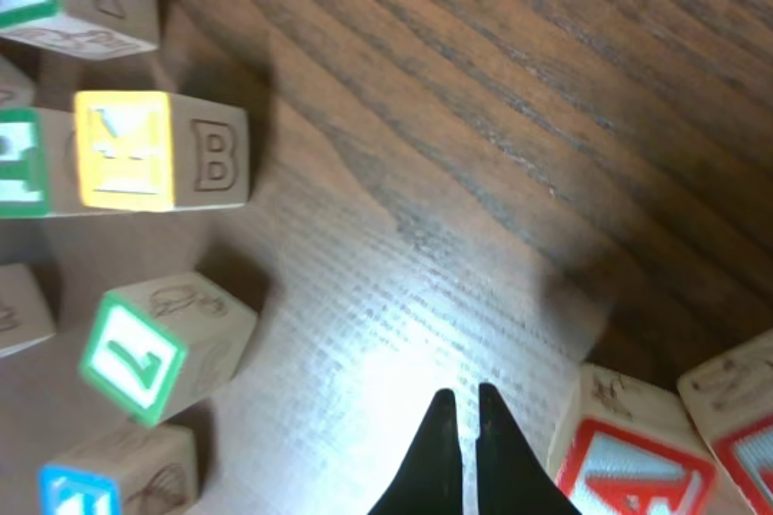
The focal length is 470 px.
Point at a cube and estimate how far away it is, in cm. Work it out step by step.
Pixel: (172, 331)
Endpoints: (101, 299), (222, 384)
Size in pixels = √((222 − 101)² + (384 − 299)²) = 148 px
Actual size ≈ 4.2 cm
Depth = focal length × actual size / size in pixels = 470 × 4.2 / 148 = 13.3 cm
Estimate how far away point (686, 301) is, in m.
0.118
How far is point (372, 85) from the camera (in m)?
0.131
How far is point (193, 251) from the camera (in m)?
0.155
